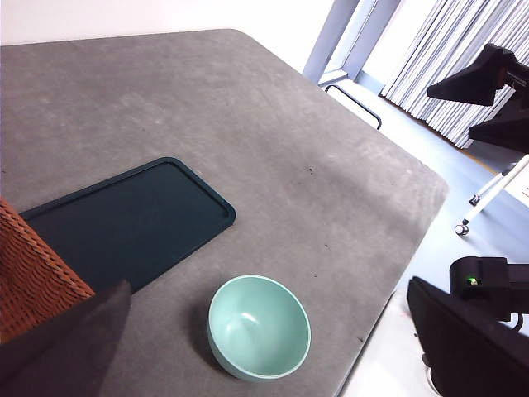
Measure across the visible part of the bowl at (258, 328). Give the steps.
Actual size ≈ 12.1 cm
Edge pixels: (259, 275), (259, 380)
Apparent size = 380 - 275 = 105 px
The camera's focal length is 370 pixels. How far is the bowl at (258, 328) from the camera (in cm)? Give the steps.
Depth = focal length · actual size / apparent size = 370 · 12.1 / 105 = 42.6 cm
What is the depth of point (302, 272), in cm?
56.9
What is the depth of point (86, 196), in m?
0.509
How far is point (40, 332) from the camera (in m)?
0.090
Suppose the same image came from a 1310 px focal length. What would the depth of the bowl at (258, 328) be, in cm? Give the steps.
Depth = focal length · actual size / apparent size = 1310 · 12.1 / 105 = 151.0 cm
